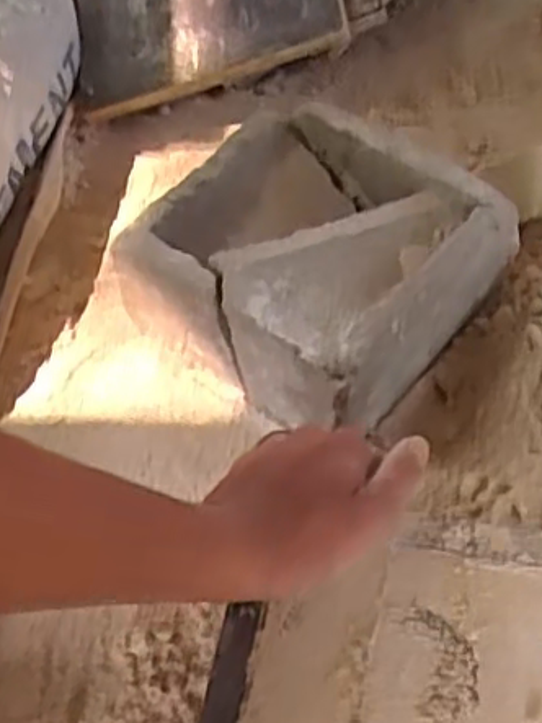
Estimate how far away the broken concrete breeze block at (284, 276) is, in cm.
66.0
